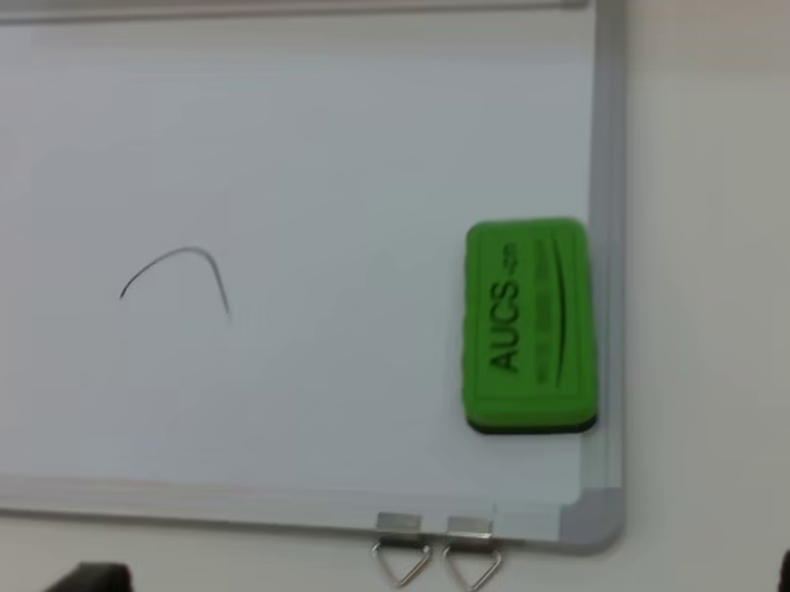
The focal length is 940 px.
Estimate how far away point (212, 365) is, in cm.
46.8
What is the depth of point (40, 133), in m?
0.570
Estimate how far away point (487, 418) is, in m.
0.414
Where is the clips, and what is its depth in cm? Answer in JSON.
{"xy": [470, 527], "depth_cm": 39.8}
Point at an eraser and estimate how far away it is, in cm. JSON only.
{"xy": [531, 323], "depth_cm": 43.3}
